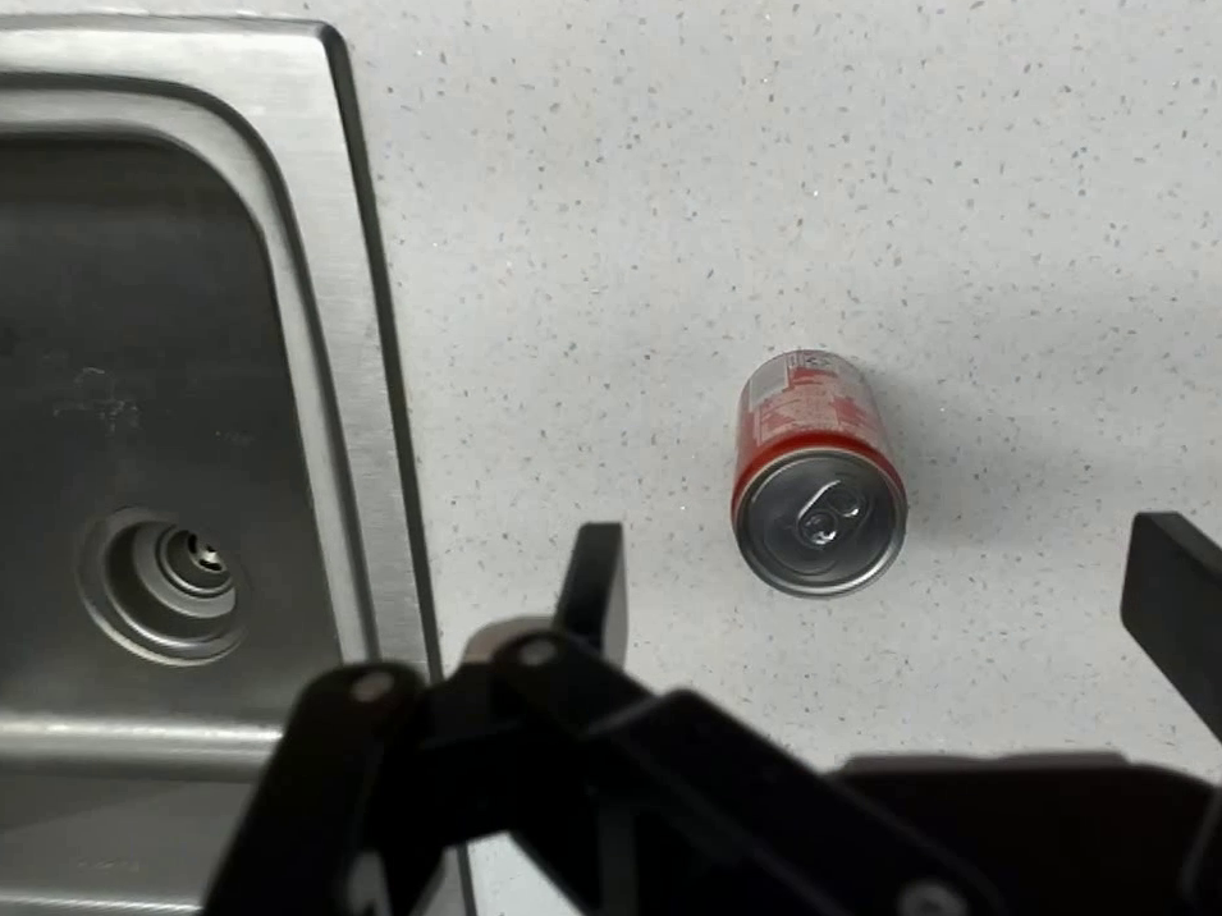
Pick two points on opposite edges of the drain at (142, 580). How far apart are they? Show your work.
True size ~ 10.7 cm
Edge pixels: (84, 554), (241, 625)
Size in pixels = sqrt((241 - 84)**2 + (625 - 554)**2) = 172 px
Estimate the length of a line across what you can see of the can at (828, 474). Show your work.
True size ~ 5.3 cm
Edge pixels: (736, 467), (901, 480)
Size in pixels = sqrt((901 - 736)**2 + (480 - 467)**2) = 166 px
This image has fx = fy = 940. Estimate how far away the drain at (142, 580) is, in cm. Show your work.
Distance = focal length * true size / size in pixels = 940 * 10.7 / 172 = 58.5 cm
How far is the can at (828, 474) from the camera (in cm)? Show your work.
Distance = focal length * true size / size in pixels = 940 * 5.3 / 166 = 30.0 cm
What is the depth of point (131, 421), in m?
0.553
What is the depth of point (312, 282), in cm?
38.5
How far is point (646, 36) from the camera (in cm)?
34.7
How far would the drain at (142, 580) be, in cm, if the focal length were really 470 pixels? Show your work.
Distance = focal length * true size / size in pixels = 470 * 10.7 / 172 = 29.2 cm
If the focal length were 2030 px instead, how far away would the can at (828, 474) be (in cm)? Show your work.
Distance = focal length * true size / size in pixels = 2030 * 5.3 / 166 = 64.8 cm
